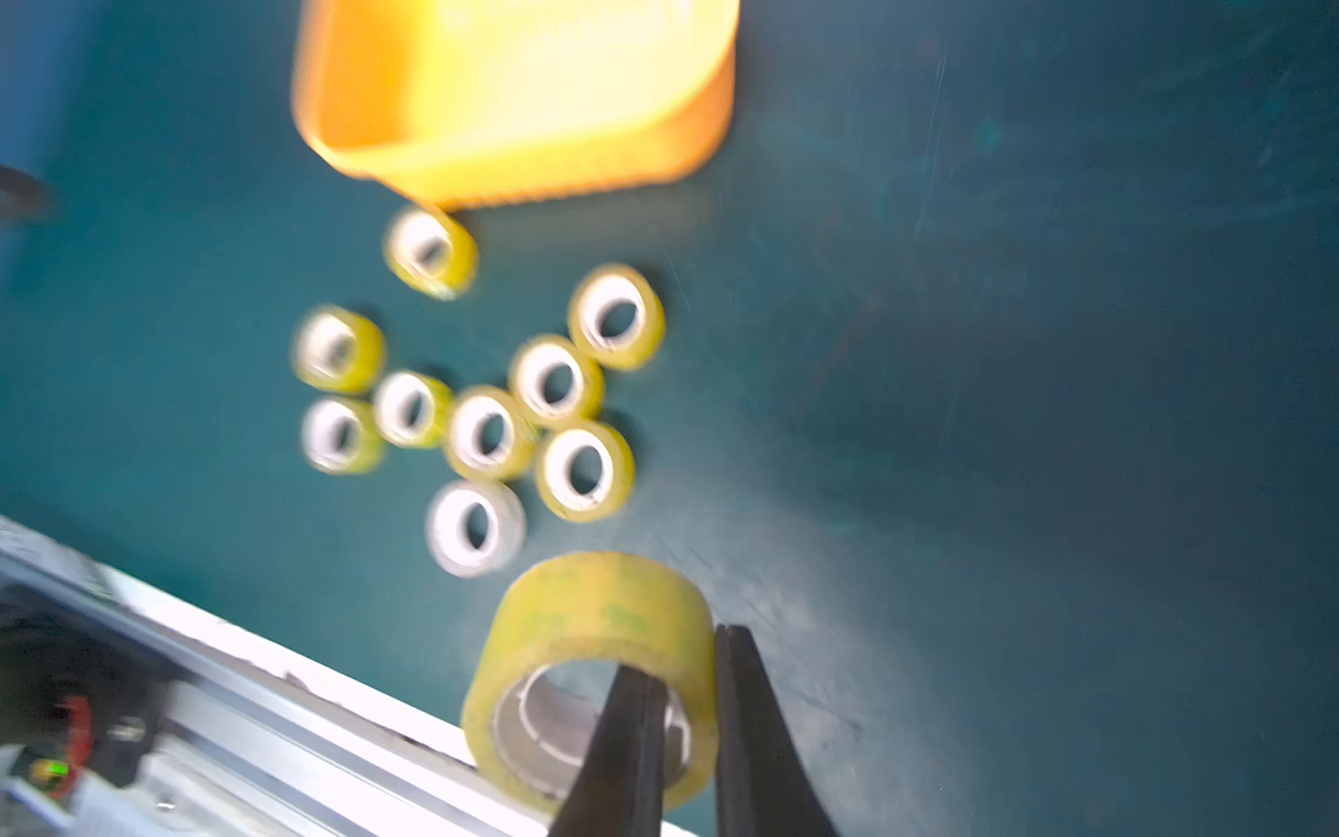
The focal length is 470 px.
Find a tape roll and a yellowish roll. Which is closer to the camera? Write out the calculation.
Tape roll: pixel (337, 344), depth ≈ 31.0 cm
Yellowish roll: pixel (616, 286), depth ≈ 25.8 cm
Comparison: 25.8 < 31.0
Closer to the camera: yellowish roll
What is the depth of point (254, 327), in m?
0.34
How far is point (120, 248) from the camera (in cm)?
39.5
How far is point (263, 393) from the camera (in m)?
0.33
